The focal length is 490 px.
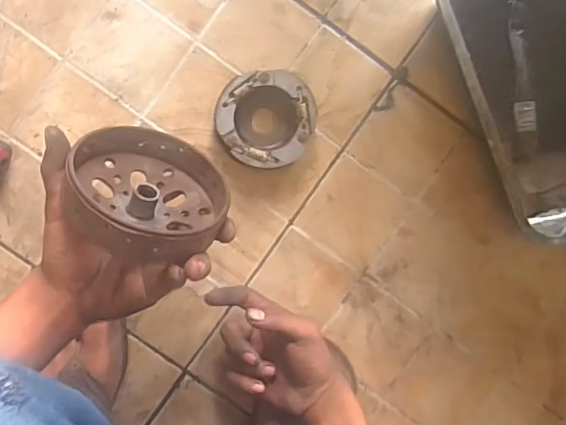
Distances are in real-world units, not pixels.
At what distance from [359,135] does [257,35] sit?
6.28 inches

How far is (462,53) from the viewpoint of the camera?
1.725 ft

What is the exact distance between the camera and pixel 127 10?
0.494m

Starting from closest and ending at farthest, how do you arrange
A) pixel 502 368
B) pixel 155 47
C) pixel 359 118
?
pixel 155 47 → pixel 359 118 → pixel 502 368

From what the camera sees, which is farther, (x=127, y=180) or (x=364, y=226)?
(x=364, y=226)

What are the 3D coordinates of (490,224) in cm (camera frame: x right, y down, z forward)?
(22.7, 1.0, 59.6)

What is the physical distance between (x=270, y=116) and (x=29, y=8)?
0.283 meters

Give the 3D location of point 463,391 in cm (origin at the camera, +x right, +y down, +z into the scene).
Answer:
(20.0, 20.1, 61.8)

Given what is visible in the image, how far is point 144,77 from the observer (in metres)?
0.507

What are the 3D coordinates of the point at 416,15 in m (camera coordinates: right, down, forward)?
(0.144, -0.219, 0.555)

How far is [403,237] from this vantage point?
1.918ft

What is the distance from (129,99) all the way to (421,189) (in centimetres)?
34.2

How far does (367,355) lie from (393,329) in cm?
4.1

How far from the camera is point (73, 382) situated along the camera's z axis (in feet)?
1.574

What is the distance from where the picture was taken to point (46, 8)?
47.7 centimetres

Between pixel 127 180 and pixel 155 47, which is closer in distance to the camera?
pixel 127 180

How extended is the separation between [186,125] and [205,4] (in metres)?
0.134

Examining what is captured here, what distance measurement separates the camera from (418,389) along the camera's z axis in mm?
606

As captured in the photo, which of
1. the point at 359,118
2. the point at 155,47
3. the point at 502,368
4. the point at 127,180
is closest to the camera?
the point at 127,180

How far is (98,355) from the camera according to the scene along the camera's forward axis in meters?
0.489

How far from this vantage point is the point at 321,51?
0.544 metres

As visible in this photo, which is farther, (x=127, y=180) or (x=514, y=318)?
(x=514, y=318)

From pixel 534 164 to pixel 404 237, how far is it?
164mm
